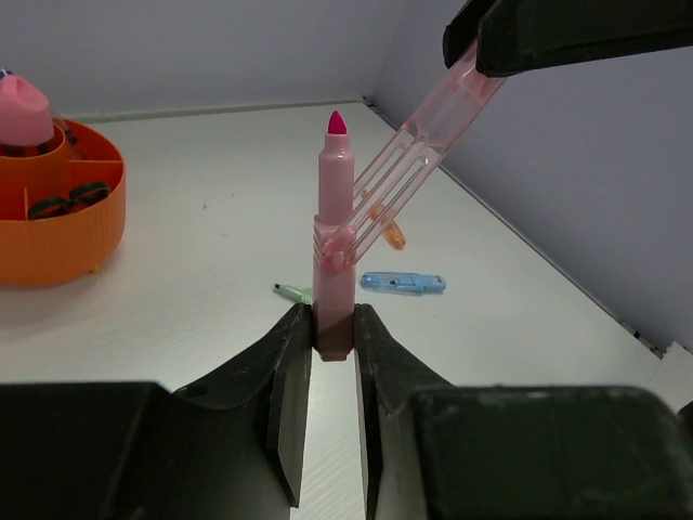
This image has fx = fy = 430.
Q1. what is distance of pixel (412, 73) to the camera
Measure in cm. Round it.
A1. Roughly 85 cm from the viewpoint.

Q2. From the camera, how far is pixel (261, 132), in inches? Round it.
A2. The camera is 26 in from pixel (261, 132).

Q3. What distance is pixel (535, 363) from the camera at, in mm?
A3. The depth is 524 mm.

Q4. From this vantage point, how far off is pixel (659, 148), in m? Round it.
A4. Looks like 0.59 m.

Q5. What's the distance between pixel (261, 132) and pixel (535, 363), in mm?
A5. Close to 518 mm.

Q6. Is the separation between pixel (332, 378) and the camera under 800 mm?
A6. yep

